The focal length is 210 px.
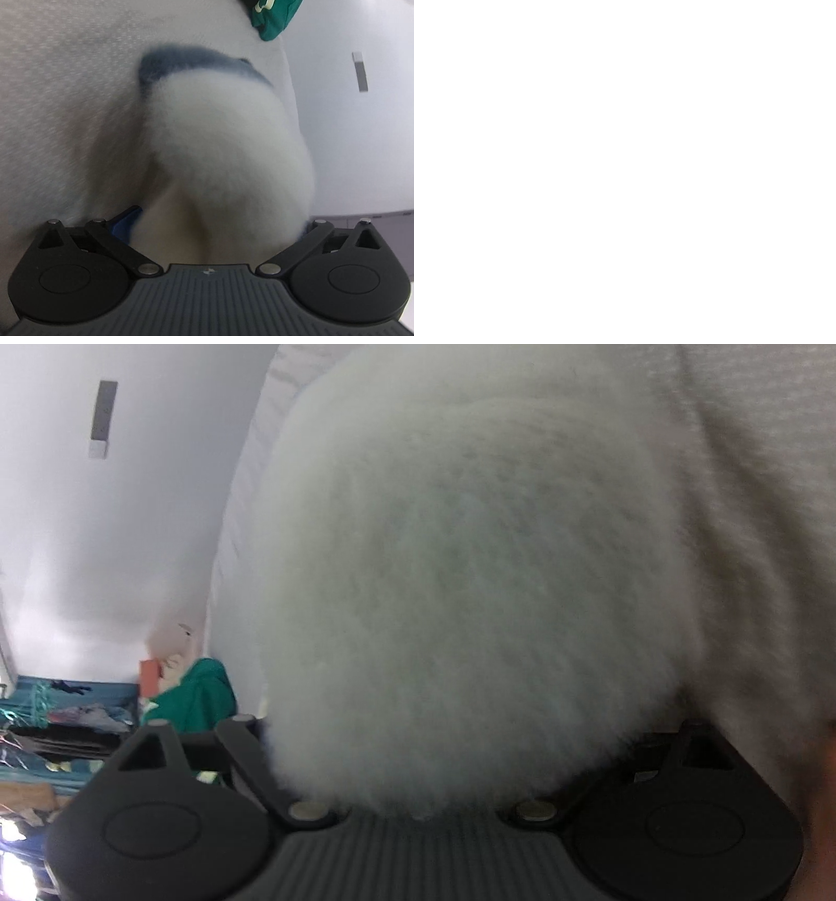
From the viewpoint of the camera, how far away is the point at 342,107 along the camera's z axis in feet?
4.723

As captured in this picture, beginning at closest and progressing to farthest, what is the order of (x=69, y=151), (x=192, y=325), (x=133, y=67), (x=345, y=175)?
(x=192, y=325), (x=69, y=151), (x=133, y=67), (x=345, y=175)

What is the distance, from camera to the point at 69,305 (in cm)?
3.8

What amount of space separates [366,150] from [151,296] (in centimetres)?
202.9

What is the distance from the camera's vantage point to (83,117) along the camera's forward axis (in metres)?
0.110

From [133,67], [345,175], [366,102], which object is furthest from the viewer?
[345,175]

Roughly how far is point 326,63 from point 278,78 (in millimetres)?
1288

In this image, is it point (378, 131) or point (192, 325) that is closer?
point (192, 325)

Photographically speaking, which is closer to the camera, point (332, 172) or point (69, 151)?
point (69, 151)

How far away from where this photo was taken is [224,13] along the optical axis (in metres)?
0.280

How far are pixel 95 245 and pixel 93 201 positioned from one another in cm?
4.7

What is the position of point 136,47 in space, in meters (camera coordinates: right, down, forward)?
(-0.058, -0.097, 0.140)

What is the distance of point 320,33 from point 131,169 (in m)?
1.909

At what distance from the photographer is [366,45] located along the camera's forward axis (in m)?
1.109

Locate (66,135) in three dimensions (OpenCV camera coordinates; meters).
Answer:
(-0.083, -0.018, 0.100)

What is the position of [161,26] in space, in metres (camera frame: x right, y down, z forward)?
(-0.045, -0.135, 0.160)

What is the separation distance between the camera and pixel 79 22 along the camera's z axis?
9.3cm

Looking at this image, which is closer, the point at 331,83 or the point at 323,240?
the point at 323,240

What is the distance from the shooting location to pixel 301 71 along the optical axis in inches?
58.99

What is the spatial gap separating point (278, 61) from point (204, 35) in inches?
19.27

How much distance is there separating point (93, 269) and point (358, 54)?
199.6 centimetres

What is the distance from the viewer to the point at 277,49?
2.023 ft

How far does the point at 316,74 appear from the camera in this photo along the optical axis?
4.747ft
